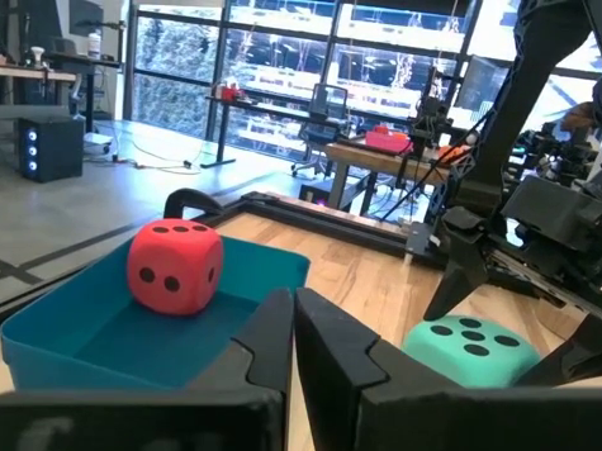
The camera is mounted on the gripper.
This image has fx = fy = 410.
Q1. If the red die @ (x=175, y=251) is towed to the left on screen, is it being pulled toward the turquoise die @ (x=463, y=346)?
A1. No.

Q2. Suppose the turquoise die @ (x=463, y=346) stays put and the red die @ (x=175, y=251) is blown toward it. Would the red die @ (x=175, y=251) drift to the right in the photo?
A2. Yes.

